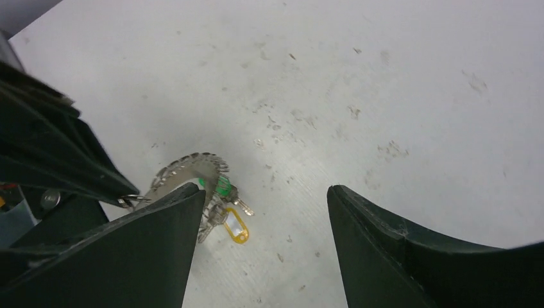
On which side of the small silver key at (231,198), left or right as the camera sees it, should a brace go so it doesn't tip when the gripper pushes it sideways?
left
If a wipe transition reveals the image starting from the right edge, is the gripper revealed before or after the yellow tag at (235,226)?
before
